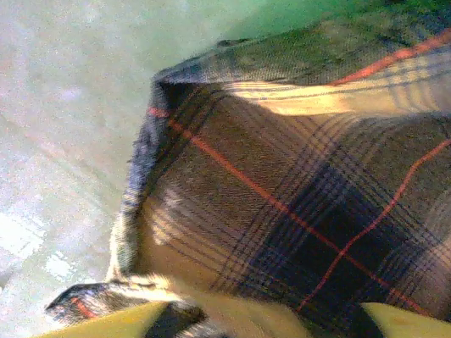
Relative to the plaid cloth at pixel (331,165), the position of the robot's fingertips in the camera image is lower.
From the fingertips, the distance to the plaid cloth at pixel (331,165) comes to 59 millimetres.
